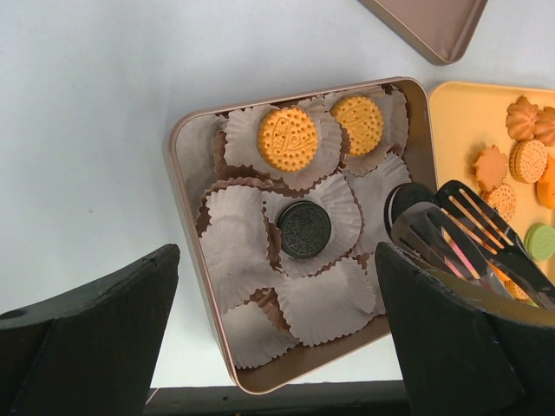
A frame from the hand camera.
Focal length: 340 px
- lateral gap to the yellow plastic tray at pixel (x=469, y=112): right 18.9 centimeters
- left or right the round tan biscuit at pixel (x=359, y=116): right
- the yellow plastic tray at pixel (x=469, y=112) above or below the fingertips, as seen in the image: above
